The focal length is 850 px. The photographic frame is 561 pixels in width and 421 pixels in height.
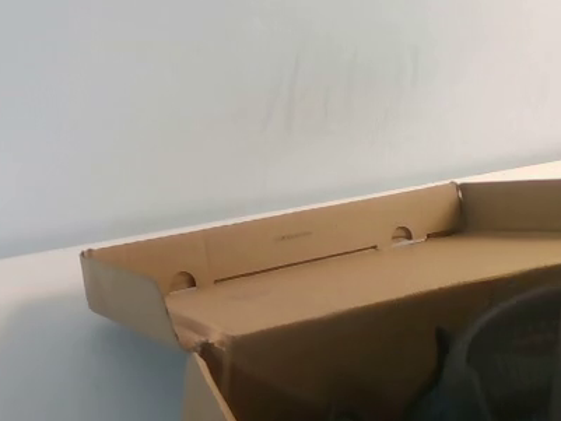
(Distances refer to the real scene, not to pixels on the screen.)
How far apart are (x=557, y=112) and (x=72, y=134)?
48.3 centimetres

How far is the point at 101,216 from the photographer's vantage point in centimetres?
68.3

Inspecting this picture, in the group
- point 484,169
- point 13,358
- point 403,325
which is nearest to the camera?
point 403,325

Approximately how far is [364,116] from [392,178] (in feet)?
0.27

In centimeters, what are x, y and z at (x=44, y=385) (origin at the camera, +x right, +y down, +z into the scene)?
(-14.8, 11.0, 54.3)

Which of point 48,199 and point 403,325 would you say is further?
point 48,199

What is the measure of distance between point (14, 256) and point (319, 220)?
237 mm

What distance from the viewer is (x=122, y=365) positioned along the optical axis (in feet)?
1.84

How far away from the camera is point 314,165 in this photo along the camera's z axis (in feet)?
2.45

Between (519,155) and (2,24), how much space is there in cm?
51.8

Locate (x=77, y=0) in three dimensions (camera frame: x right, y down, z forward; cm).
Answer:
(-13.7, -14.3, 58.0)

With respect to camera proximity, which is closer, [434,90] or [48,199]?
[48,199]

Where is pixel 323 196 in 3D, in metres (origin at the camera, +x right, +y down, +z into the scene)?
(0.040, -0.013, 0.772)

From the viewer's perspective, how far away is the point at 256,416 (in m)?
0.44

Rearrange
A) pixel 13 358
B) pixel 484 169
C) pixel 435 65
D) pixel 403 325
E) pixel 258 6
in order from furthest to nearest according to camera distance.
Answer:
pixel 484 169, pixel 435 65, pixel 258 6, pixel 13 358, pixel 403 325

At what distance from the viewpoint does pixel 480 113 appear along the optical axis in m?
0.80

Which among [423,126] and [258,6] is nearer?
[258,6]

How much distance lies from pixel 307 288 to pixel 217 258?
12.1 cm

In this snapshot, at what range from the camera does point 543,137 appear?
856mm

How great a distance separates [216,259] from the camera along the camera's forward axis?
0.63 meters

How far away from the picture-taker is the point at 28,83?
23.52 inches

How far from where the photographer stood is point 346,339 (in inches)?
17.55

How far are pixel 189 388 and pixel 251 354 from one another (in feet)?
0.11
